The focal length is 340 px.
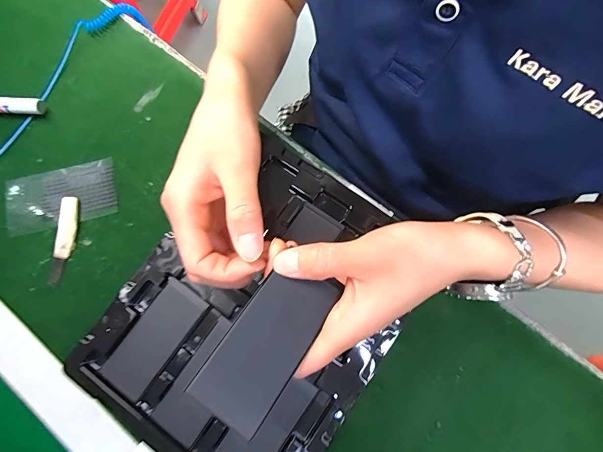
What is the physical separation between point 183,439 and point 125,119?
0.309m

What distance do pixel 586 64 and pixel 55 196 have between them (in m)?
0.415

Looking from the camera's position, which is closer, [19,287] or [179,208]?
[179,208]

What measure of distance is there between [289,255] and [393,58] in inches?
5.87

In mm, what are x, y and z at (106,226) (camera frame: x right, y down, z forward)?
(-190, 1, 323)

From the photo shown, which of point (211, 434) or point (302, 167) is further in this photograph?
point (302, 167)

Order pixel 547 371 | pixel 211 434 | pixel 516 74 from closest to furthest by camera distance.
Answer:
pixel 516 74, pixel 211 434, pixel 547 371

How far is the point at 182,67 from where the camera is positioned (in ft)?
1.206

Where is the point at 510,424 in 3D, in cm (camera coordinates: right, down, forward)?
(17.2, 16.4, 29.3)

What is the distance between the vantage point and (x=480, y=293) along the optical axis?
0.796ft

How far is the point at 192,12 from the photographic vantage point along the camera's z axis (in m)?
1.212

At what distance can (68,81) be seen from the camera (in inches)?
14.16

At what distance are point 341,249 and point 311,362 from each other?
0.220ft

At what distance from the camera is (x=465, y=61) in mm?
206

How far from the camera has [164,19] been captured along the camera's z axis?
3.514 feet

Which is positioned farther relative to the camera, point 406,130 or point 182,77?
point 182,77

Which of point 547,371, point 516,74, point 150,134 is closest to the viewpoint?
point 516,74

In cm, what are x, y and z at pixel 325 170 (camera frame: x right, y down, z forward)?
(2.2, -5.5, 34.2)

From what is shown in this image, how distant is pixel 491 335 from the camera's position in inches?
12.12

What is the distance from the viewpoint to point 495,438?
29.0 centimetres

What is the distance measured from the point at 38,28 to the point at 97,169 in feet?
0.708

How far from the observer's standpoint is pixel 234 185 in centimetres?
20.0

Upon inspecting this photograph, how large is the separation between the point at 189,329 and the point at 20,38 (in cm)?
39.5
